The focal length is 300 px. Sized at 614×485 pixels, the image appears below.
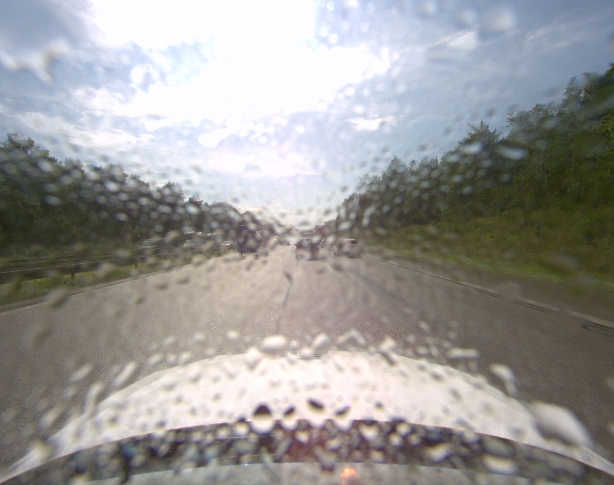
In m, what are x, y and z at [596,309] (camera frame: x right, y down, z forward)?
(5.76, 1.32, 6.17)

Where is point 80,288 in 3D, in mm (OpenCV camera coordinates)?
(-7251, 1466, 9511)

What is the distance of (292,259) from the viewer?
21.3 meters

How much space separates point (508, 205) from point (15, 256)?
4965 centimetres

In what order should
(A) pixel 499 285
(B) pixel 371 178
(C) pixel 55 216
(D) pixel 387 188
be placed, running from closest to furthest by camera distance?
(A) pixel 499 285
(C) pixel 55 216
(D) pixel 387 188
(B) pixel 371 178

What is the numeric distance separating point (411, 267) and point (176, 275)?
434 inches

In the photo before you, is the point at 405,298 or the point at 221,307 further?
the point at 405,298

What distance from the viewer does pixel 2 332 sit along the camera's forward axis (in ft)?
16.5

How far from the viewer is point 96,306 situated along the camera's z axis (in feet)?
22.6

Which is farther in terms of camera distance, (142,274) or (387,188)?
(387,188)

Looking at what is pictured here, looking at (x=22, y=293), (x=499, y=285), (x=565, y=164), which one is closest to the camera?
(x=22, y=293)

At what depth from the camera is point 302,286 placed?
31.6 feet

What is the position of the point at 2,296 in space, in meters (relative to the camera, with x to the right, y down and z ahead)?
(-7.78, 1.36, 7.57)

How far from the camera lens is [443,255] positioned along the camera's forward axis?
24.0 meters

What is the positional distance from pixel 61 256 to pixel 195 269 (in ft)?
96.6

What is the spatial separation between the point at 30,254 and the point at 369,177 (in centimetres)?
5914

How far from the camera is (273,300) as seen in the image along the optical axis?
289 inches

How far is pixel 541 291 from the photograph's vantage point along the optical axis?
8420mm

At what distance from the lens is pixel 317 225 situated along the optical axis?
6177 cm

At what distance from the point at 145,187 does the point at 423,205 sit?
6050 centimetres

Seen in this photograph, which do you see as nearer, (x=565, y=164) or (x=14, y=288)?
(x=14, y=288)

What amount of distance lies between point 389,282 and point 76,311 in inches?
339

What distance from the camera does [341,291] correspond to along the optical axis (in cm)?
853
